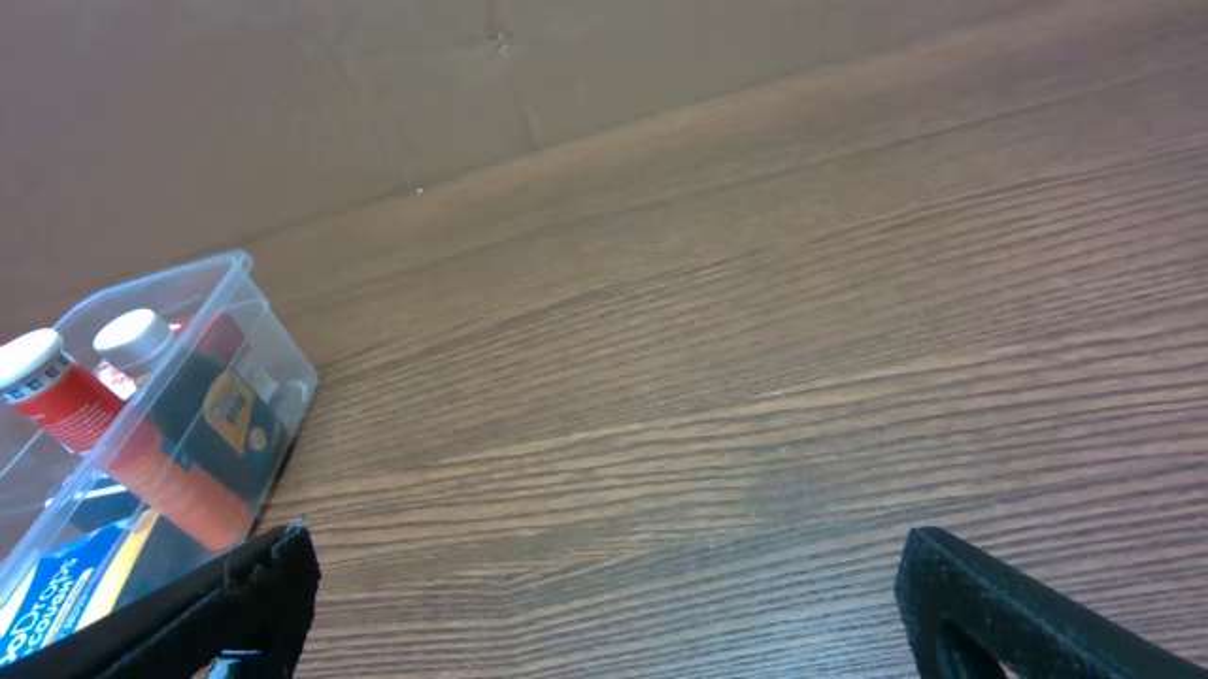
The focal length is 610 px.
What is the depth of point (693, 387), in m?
0.32
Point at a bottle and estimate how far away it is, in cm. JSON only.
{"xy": [51, 389], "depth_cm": 26.1}
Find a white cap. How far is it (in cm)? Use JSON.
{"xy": [133, 342], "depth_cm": 29.8}
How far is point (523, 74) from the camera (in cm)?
56.5
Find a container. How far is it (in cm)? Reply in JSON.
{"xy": [40, 474], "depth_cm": 35.5}
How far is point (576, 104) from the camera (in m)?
0.58
